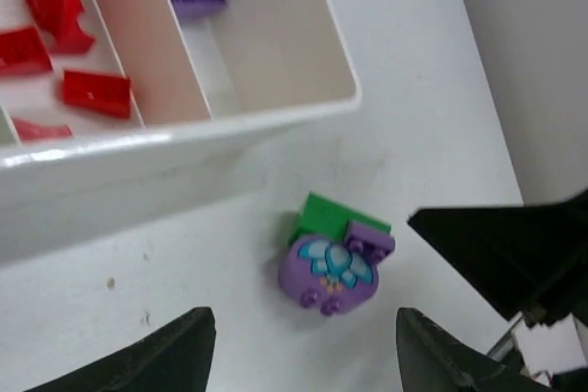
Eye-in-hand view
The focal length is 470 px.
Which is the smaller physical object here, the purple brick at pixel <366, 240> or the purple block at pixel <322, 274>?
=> The purple brick.
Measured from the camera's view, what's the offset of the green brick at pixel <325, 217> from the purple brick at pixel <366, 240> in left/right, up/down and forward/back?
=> Left: 2.7 cm, then up: 1.6 cm, then forward: 1.3 cm.
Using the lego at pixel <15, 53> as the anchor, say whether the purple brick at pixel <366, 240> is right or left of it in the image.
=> Right.
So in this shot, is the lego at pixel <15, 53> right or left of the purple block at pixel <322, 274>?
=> Left.
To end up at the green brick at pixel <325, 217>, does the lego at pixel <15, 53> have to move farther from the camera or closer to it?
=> Farther.
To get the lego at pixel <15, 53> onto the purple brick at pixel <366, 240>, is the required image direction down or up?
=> Down.
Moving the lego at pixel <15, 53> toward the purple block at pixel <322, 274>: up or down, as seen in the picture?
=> Down.
